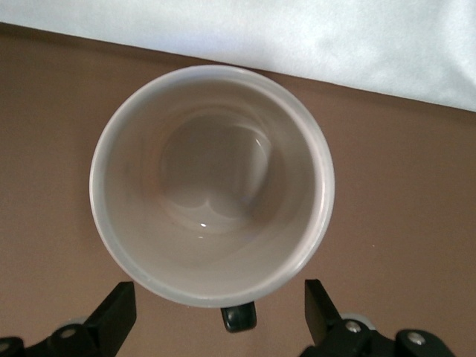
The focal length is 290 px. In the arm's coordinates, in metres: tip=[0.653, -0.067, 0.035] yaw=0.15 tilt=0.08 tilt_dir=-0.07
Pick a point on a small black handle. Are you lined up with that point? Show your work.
Small black handle: pixel (239, 317)
Spot straight below the gripper: (220, 284)
Offset right in the picture ≈ 0.008 m
Offset up in the picture ≈ -0.005 m
Picture right, in the arm's axes = (cos(yaw), sin(yaw)) = (cos(0.15), sin(0.15)) = (0.989, 0.149)
Picture up, in the arm's axes = (-sin(yaw), cos(yaw)) = (-0.149, 0.989)
Move = offset right * picture right + offset up * picture up = 0.008 * (0.989, 0.149) + (-0.005) * (-0.149, 0.989) = (0.009, -0.004) m
Goal = tip + move = (0.653, -0.067) + (0.009, -0.004) = (0.662, -0.071) m
Length of the move = sqrt(0.009^2 + (-0.004)^2) = 0.010 m
Lined up (within 0.02 m)? 0.010 < 0.02, so yes
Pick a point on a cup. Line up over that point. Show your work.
Cup: pixel (212, 178)
Spot straight below the gripper: (220, 284)
Offset right in the picture ≈ -0.005 m
Offset up in the picture ≈ 0.055 m
Picture right, in the arm's axes = (cos(yaw), sin(yaw)) = (cos(0.15), sin(0.15)) = (0.989, 0.149)
Picture up, in the arm's axes = (-sin(yaw), cos(yaw)) = (-0.149, 0.989)
Move = offset right * picture right + offset up * picture up = -0.005 * (0.989, 0.149) + 0.055 * (-0.149, 0.989) = (-0.013, 0.054) m
Goal = tip + move = (0.653, -0.067) + (-0.013, 0.054) = (0.640, -0.013) m
Length of the move = sqrt((-0.013)^2 + 0.054^2) = 0.056 m
Lined up before the move (within 0.02 m)? 0.056 >= 0.02, so no
